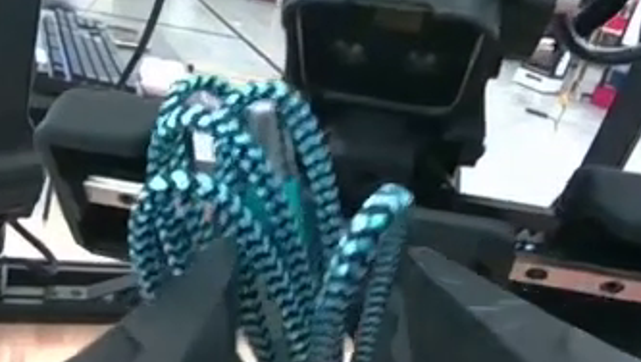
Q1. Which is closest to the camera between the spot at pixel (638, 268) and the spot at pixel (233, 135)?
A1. the spot at pixel (233, 135)

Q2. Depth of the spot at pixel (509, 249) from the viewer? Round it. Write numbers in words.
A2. sixteen centimetres

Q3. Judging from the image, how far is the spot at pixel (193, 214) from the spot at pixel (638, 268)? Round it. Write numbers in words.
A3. thirteen centimetres

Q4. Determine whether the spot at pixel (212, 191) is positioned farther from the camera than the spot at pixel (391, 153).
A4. nope

